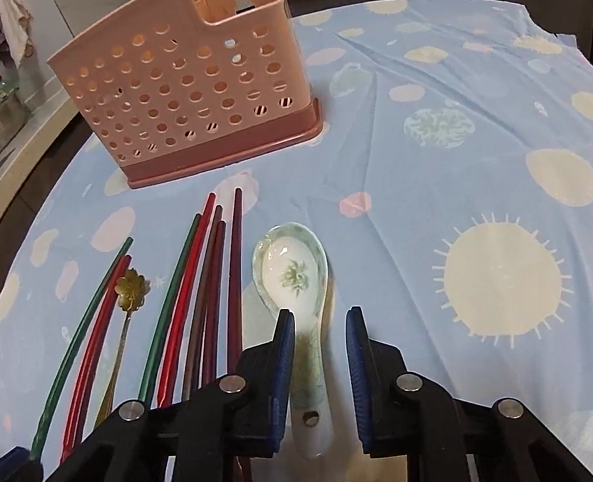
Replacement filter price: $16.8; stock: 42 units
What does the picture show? A black gripper is over a ceramic spoon, with several chopsticks and a gold-coloured utensil beside it and a pink perforated container behind, on a blue patterned cloth.
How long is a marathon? About 42.2 kilometres.
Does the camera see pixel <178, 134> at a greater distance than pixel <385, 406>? Yes.
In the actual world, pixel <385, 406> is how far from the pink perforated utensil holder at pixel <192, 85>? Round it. 0.22 metres.
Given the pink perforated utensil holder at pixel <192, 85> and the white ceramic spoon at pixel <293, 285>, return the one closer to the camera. The white ceramic spoon.
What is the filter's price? The replacement filter costs $16.8.
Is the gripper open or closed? The gripper's jaws are open.
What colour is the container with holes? Pink.
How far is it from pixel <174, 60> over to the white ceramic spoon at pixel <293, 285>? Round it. 0.16 metres.
